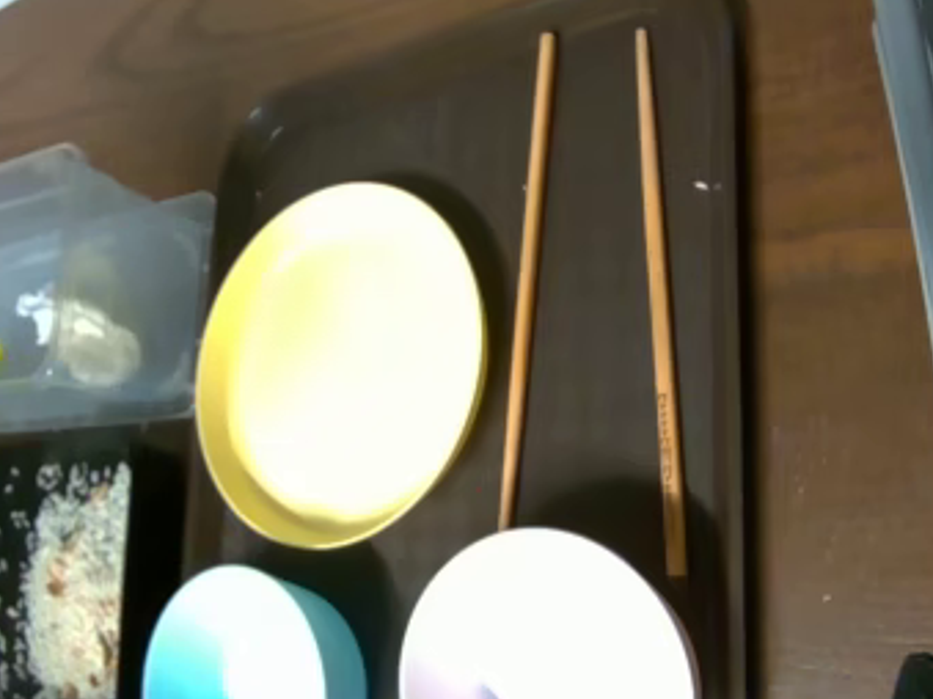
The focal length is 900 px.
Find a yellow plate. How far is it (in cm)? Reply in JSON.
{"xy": [342, 359], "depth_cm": 46.0}
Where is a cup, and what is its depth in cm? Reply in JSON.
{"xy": [257, 694], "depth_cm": 45.5}
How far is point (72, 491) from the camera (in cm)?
57.5
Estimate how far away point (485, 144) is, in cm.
43.4
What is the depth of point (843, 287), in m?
0.332
